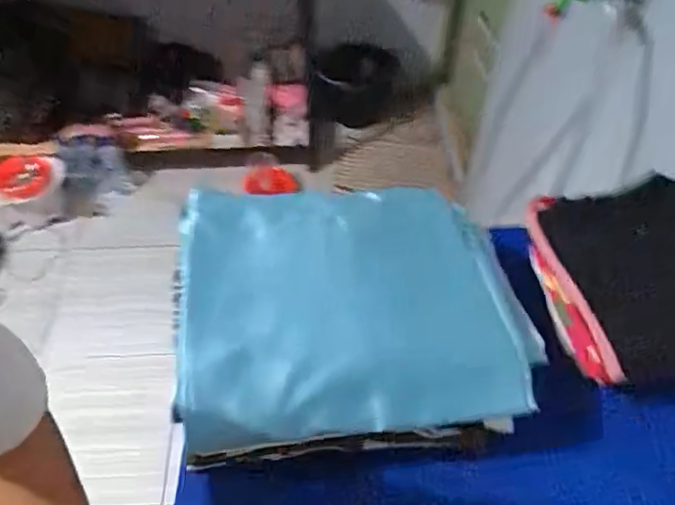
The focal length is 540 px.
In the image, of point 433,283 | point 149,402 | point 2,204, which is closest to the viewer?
point 433,283

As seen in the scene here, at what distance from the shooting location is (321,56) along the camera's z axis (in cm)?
194.5

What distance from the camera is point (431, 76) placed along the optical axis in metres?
2.038

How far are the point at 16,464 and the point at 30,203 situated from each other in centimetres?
156.8

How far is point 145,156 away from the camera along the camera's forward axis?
6.248ft

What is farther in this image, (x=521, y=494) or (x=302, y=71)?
(x=302, y=71)

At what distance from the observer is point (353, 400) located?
50.3 cm

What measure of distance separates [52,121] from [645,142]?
1750 mm

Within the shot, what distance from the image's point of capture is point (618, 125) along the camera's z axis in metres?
1.125

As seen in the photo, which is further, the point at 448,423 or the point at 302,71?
the point at 302,71

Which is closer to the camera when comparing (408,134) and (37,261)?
(37,261)

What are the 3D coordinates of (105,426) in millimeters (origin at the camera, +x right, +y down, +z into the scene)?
(-606, 453, 1420)

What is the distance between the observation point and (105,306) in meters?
1.643

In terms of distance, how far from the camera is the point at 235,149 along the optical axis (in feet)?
6.390

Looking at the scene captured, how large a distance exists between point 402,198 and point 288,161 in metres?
1.570

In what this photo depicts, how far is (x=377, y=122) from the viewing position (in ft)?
7.150

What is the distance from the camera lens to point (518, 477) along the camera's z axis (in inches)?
23.05

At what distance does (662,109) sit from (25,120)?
6.053ft

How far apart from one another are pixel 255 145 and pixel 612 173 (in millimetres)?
1208

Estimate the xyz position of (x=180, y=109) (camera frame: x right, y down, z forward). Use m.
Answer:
(-0.545, -0.496, 1.891)

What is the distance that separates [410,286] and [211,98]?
5.061ft

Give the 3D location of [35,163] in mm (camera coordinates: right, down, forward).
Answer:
(-995, -293, 1793)

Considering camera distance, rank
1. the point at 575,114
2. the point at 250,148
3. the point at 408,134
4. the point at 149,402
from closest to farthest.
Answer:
the point at 575,114
the point at 149,402
the point at 250,148
the point at 408,134
